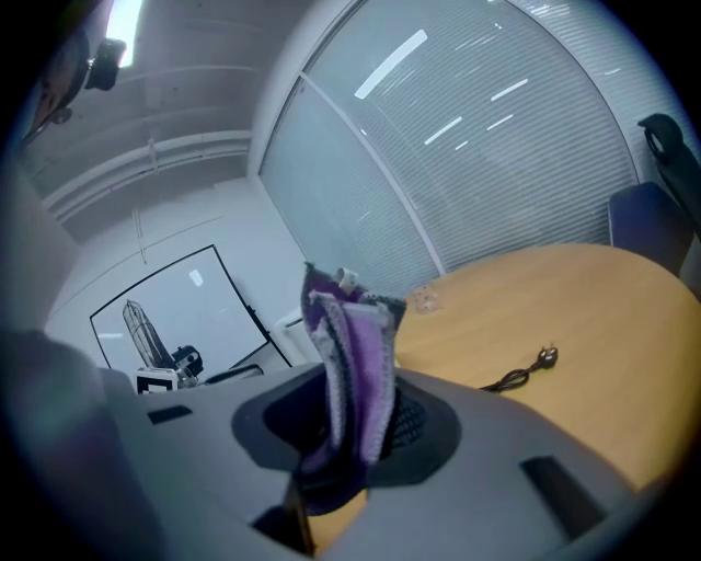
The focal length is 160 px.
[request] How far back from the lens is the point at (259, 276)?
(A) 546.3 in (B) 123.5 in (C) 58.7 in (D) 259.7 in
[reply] C
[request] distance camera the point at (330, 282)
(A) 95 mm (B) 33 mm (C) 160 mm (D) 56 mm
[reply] A
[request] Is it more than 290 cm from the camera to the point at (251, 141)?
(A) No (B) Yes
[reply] A
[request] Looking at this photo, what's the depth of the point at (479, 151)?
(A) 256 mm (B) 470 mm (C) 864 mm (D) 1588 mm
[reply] B
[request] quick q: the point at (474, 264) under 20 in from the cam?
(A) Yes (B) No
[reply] B
